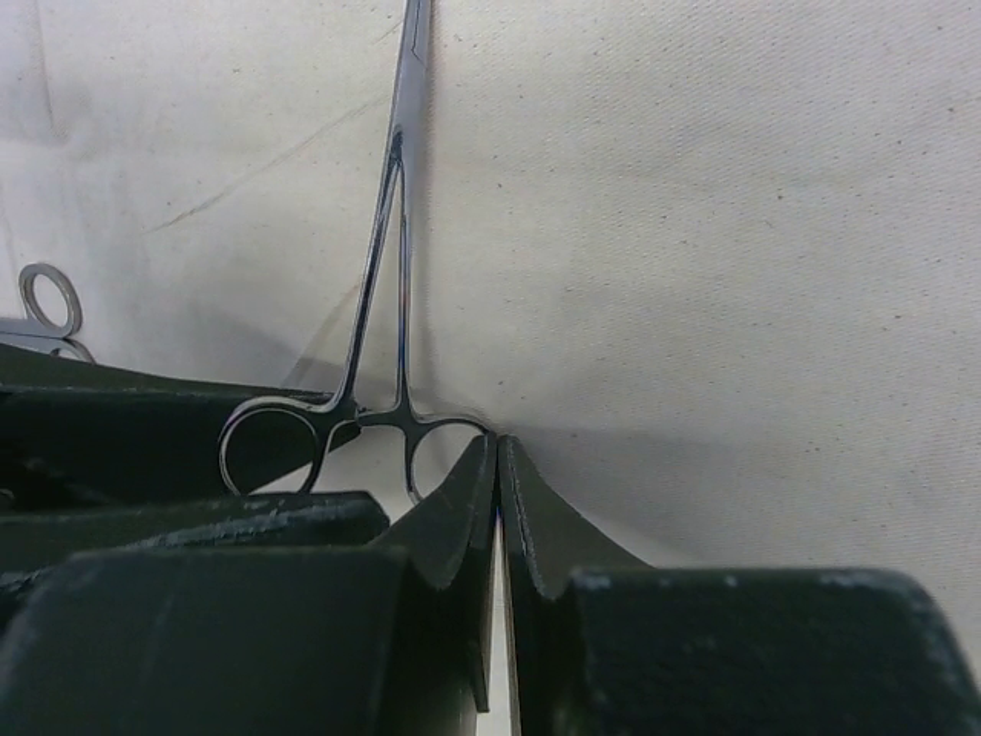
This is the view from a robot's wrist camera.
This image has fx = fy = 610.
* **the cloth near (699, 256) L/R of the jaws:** right
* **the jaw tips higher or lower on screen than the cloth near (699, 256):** lower
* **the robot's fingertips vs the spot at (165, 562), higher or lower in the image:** higher
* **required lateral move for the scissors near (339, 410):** left
